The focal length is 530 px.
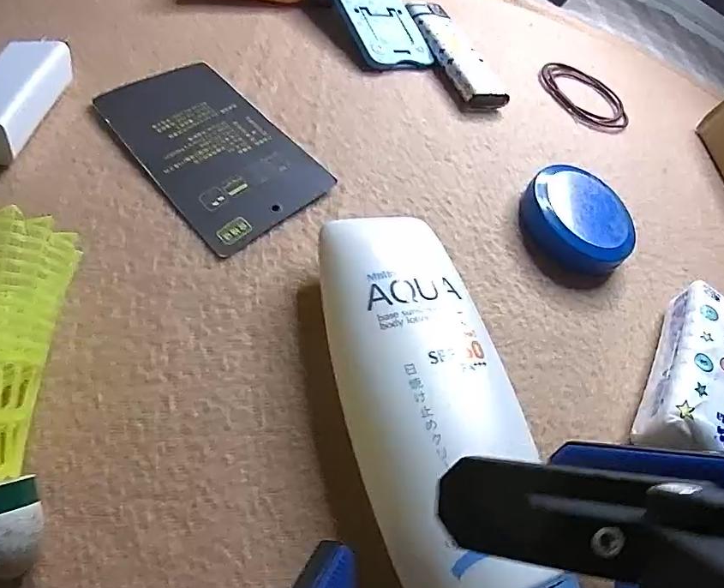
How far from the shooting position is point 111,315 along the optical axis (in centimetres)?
14.4

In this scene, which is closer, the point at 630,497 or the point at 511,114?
the point at 630,497

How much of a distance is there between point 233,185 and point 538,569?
0.149 meters

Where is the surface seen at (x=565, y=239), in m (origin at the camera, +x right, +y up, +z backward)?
(0.073, 0.022, -0.183)

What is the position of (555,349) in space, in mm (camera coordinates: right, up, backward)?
(66, -18, -173)

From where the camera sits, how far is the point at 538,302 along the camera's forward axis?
181 mm

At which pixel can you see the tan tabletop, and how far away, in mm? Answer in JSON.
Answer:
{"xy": [140, 428], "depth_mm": 130}

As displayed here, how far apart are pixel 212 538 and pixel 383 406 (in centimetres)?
5.6

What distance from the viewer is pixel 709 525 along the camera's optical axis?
54 mm

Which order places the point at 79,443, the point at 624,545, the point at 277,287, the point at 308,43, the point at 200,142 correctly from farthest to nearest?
the point at 308,43
the point at 200,142
the point at 277,287
the point at 79,443
the point at 624,545

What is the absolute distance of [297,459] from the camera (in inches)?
5.32

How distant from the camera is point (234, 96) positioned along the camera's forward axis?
0.197 metres

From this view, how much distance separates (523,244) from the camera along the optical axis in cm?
19.4

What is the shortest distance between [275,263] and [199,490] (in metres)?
0.071

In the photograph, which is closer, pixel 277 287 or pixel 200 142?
pixel 277 287

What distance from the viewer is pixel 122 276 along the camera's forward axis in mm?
151

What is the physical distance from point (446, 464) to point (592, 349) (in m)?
0.091

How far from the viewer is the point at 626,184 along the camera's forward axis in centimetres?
23.5
